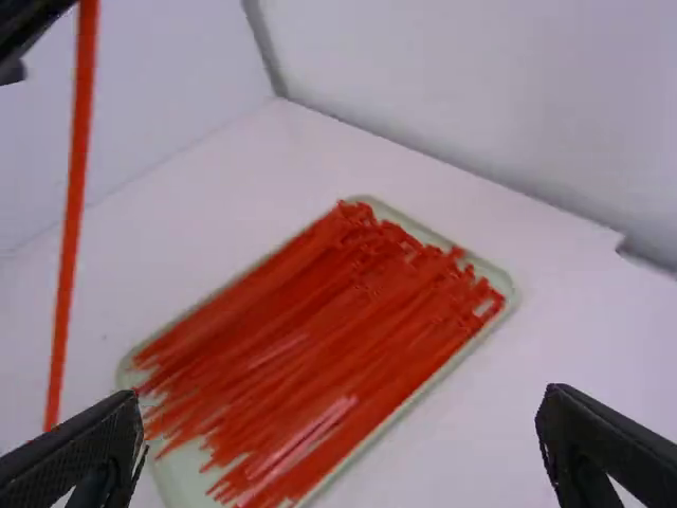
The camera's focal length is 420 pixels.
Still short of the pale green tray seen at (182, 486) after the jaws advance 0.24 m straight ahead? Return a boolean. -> false
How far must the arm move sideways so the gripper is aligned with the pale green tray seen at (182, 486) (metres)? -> Roughly 0.138 m to the left.
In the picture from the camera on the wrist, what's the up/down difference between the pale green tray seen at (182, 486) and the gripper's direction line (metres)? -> Go 0.261 m down.
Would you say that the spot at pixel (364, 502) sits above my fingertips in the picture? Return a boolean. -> False.
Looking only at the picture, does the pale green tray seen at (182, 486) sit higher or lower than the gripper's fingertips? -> In the picture, the pale green tray seen at (182, 486) appears lower than the gripper's fingertips.
